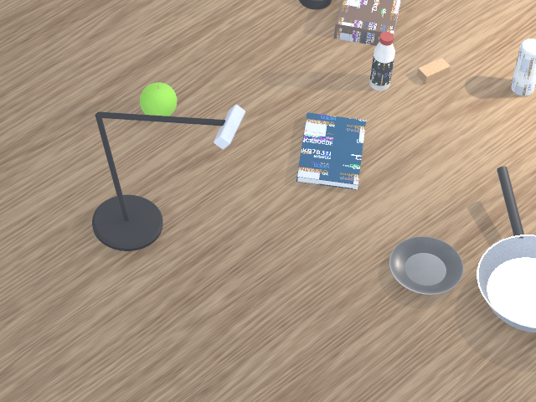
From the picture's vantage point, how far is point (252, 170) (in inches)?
142.53

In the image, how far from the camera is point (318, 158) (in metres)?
3.631

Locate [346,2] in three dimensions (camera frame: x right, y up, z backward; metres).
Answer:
(0.180, 0.455, -3.913)

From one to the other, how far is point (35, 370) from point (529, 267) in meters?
1.025

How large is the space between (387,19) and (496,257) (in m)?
0.697

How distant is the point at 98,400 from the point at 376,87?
102.4 centimetres

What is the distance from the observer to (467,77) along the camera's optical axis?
384.3 centimetres

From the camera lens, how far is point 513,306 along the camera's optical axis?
3.416 metres

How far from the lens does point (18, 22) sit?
3874 mm

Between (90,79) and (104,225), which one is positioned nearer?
(104,225)

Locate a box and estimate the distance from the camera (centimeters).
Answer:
[433, 70], 381.5 centimeters

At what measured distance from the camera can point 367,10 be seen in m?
3.901

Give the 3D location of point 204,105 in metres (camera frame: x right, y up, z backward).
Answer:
(-0.139, 0.209, -3.736)

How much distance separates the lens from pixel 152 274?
3421 mm

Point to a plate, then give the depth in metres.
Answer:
(426, 265), 3.474 metres

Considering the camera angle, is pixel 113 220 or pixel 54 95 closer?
pixel 113 220

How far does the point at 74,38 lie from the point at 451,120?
0.871 m

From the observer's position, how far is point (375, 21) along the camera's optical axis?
3.879m
